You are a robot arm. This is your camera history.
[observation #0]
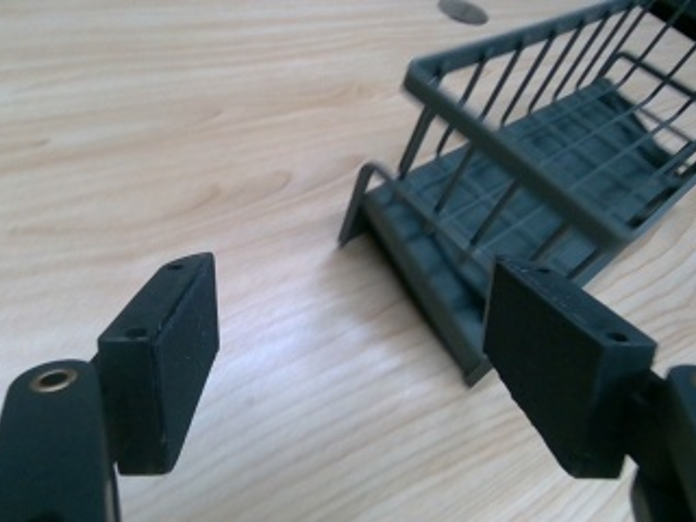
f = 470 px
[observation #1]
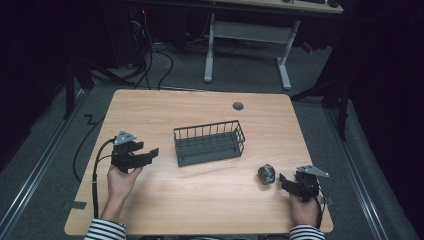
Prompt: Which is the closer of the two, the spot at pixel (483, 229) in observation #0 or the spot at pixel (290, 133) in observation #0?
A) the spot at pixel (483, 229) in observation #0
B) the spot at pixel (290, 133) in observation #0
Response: A) the spot at pixel (483, 229) in observation #0

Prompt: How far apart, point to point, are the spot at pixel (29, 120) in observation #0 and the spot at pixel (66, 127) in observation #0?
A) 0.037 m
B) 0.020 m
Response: B) 0.020 m

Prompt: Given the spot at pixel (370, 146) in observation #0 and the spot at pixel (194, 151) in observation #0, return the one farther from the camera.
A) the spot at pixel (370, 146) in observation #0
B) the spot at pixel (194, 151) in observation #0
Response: A) the spot at pixel (370, 146) in observation #0

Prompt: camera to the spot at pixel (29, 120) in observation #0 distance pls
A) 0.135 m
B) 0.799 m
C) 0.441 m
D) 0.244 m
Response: D) 0.244 m

